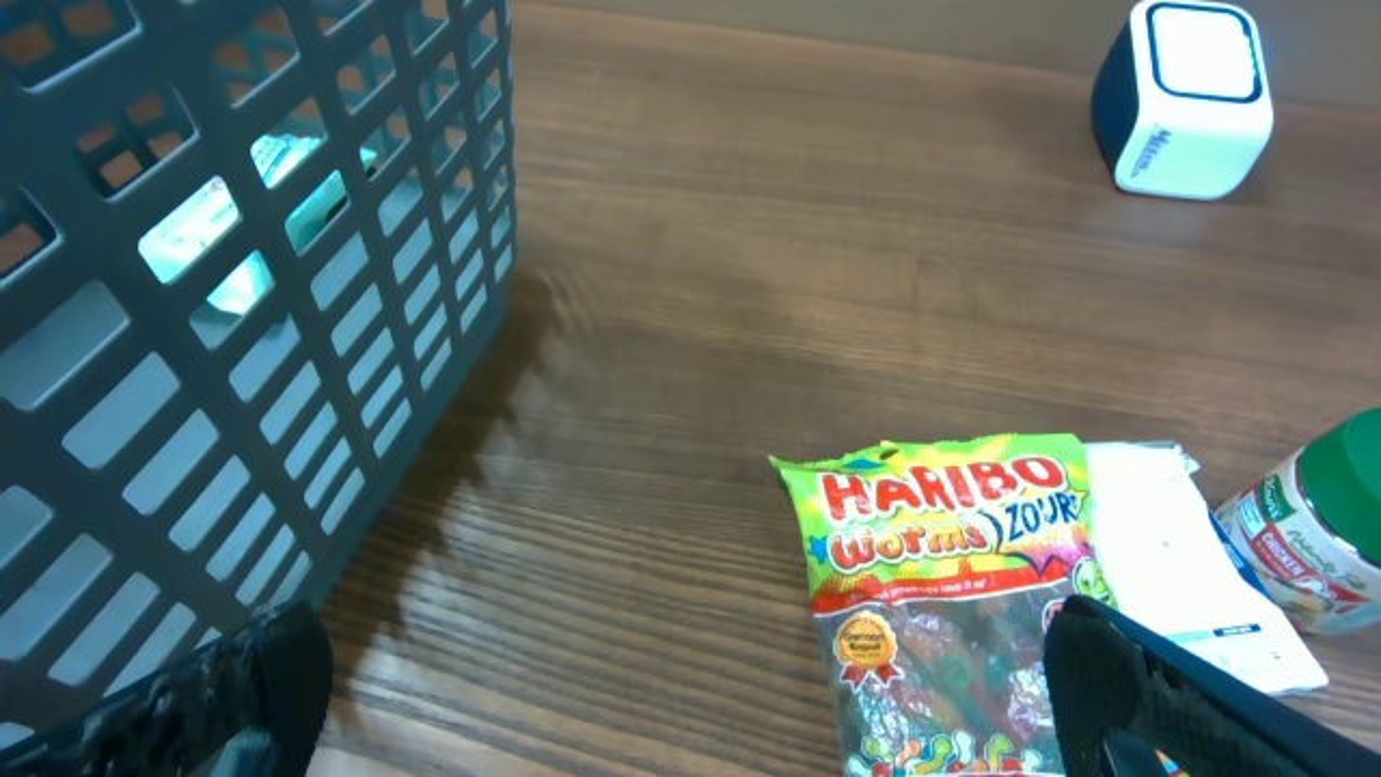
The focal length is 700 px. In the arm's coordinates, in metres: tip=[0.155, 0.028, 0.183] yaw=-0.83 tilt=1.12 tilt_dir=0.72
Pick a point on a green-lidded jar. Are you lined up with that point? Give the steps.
Green-lidded jar: at (1302, 521)
Spot straight below the gripper: below the picture
Gap right in the picture ~ 0.253 m
Gap up in the picture ~ 0.098 m
Picture right, in the arm's axes = (cos(yaw), sin(yaw)) = (cos(-0.83), sin(-0.83)) = (0.675, -0.738)
Picture up, in the arm's axes = (-sin(yaw), cos(yaw)) = (0.738, 0.675)
Move = gap right * picture right + gap up * picture up = 0.253 * (0.675, -0.738) + 0.098 * (0.738, 0.675) = (0.243, -0.121) m
New position = tip + move = (0.155, 0.028) + (0.243, -0.121) = (0.398, -0.093) m
Length of the move = sqrt(0.243**2 + (-0.121)**2) = 0.271 m
Lined up (within 0.02 m)? 0.271 >= 0.02, so no
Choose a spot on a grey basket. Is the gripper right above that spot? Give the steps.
Grey basket: at (212, 432)
Spot straight below the gripper: below the picture
Gap right in the picture ~ -0.126 m
Gap up in the picture ~ 0.074 m
Picture right, in the arm's axes = (cos(yaw), sin(yaw)) = (cos(-0.83), sin(-0.83)) = (0.675, -0.738)
Picture up, in the arm's axes = (-sin(yaw), cos(yaw)) = (0.738, 0.675)
Move = gap right * picture right + gap up * picture up = -0.126 * (0.675, -0.738) + 0.074 * (0.738, 0.675) = (-0.030, 0.143) m
New position = tip + move = (0.155, 0.028) + (-0.030, 0.143) = (0.125, 0.171) m
Length of the move = sqrt((-0.030)**2 + 0.143**2) = 0.146 m
Lined up (within 0.02 m)? 0.146 >= 0.02, so no
